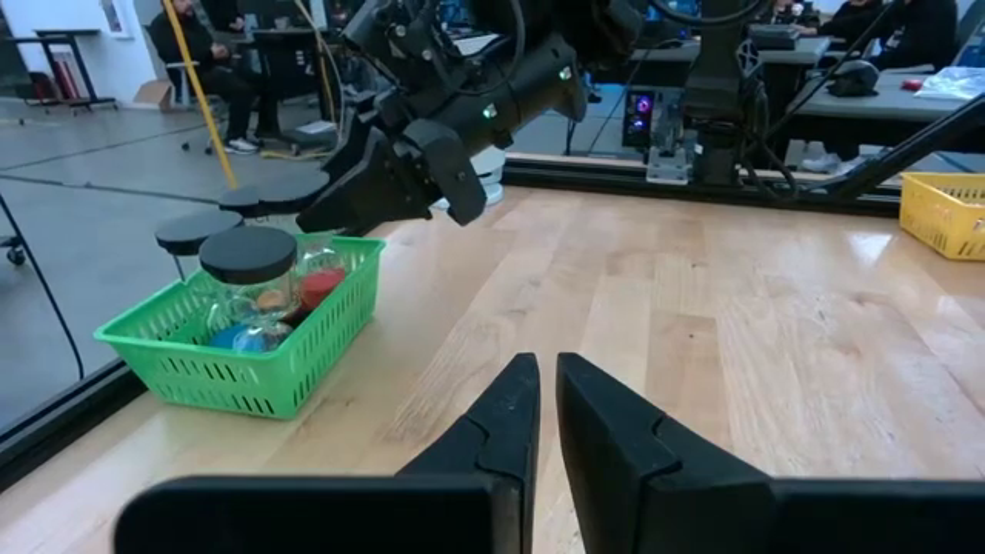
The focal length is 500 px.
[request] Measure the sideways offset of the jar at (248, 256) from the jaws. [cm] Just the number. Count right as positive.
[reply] -13.4
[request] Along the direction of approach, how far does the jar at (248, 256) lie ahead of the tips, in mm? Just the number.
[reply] 140
